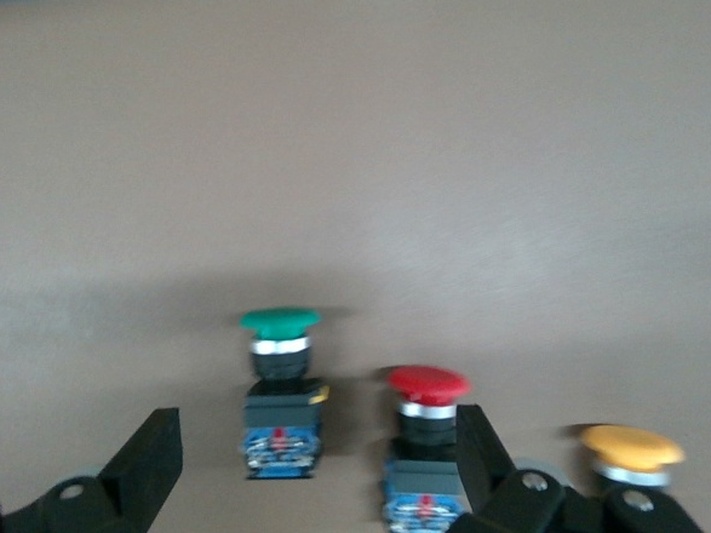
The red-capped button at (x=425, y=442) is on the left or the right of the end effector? right
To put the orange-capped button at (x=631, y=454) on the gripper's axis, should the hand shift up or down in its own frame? down
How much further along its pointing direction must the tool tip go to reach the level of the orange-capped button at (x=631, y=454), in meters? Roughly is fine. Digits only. 0.05
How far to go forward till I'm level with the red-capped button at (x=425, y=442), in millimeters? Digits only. 49
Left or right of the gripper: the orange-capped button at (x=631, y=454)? right
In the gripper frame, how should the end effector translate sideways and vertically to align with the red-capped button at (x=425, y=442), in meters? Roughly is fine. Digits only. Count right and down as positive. [0.05, 0.04]
